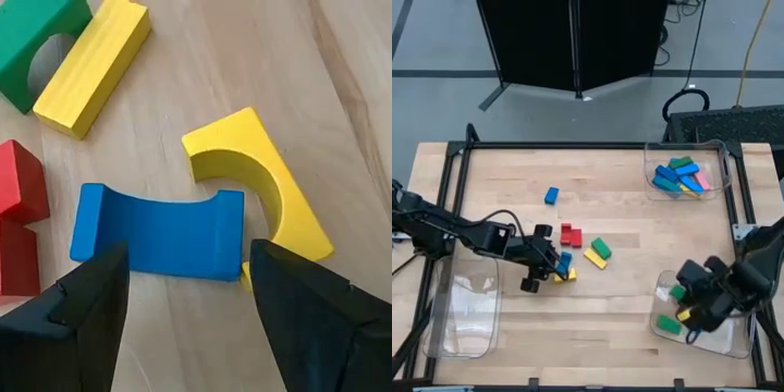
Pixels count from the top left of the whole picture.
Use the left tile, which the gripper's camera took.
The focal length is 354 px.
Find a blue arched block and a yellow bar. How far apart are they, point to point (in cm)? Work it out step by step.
Blue arched block: pixel (157, 231), depth ≈ 14.0 cm
Yellow bar: pixel (91, 67), depth ≈ 16.7 cm
Difference across the image ≈ 8.1 cm
Depth difference = 16.7 - 14.0 = 2.7 cm
Distance = √(difference across the image² + depth difference²) = √(8.1² + 2.7²) = 8.5 cm
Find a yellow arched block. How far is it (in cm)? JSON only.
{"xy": [258, 186], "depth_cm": 14.2}
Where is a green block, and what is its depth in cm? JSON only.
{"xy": [19, 44], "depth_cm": 15.8}
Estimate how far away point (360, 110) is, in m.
0.15
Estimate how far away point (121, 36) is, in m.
0.17
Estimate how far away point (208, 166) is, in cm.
14.1
